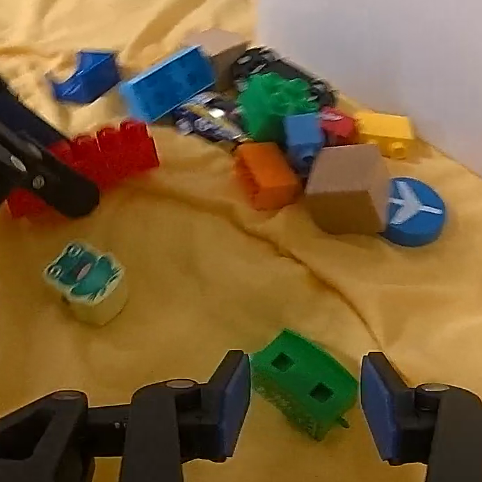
Operator: On the horizontal interval spanning the centers of the white aeroplane and the small green plastic brick located at 305,391, which end, left or right, is the small green plastic brick located at 305,391 at?
Robot: left
Operator: Sweeping a ruler's edge top-to-bottom across the picture, which object does it meet first, the white aeroplane or the small green plastic brick located at 305,391?
Robot: the white aeroplane
Operator: In the picture, is moving to the white aeroplane from the centre a move towards or away from the right edge?
Robot: towards
Operator: A scan reads the image's pixels row by row starting from the bottom. Which does it reach first, the white aeroplane or the small green plastic brick located at 305,391?
Robot: the small green plastic brick
Operator: Which direction, left or right, would you tug the teal frog-printed block located at 86,283 to get it farther from the middle of the image?
Robot: left
